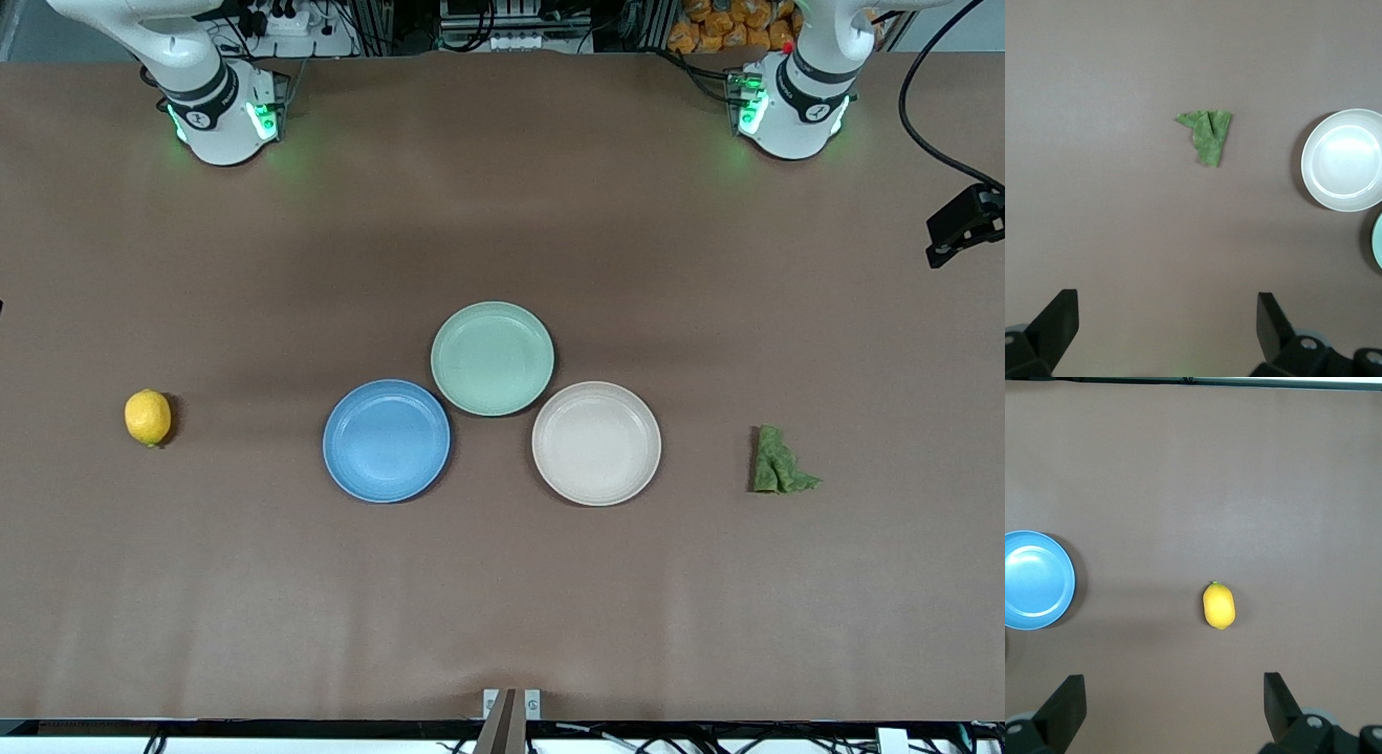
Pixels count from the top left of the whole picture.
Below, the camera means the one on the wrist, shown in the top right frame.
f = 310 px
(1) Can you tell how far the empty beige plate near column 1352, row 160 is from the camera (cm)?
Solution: It's about 60.5 cm away.
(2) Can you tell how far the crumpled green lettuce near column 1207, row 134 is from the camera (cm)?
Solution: It's about 59.4 cm away.
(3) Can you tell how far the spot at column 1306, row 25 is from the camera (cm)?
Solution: It's about 57.5 cm away.
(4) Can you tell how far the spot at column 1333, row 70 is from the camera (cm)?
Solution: It's about 58.7 cm away.
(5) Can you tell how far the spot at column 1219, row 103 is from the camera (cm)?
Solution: It's about 59.5 cm away.
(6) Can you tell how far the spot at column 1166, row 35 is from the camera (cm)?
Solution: It's about 57.6 cm away.
